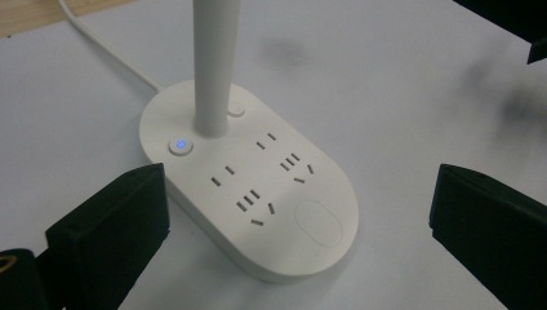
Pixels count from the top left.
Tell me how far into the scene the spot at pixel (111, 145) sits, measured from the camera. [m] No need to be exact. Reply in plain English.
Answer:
The distance between the lens and the spot at pixel (111, 145) is 0.21 m.
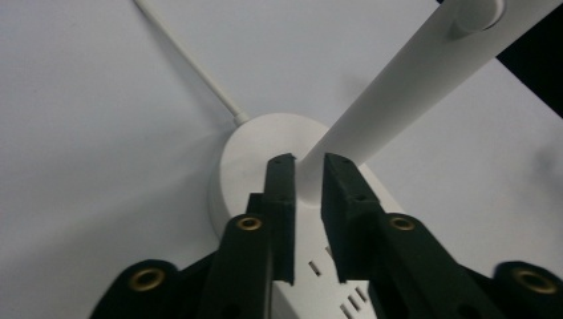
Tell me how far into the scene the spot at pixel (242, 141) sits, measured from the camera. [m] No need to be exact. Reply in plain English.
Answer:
The distance between the lens and the spot at pixel (242, 141) is 0.16 m.
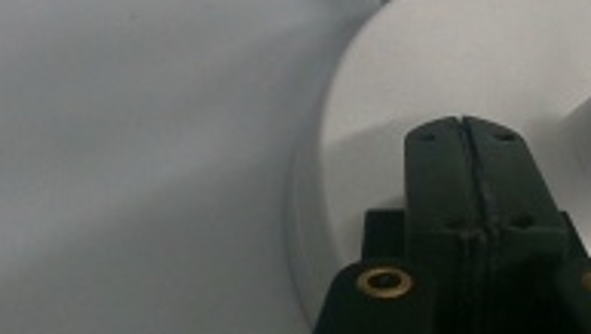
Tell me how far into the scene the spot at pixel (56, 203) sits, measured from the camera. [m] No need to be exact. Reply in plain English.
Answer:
The distance between the lens and the spot at pixel (56, 203) is 0.13 m.
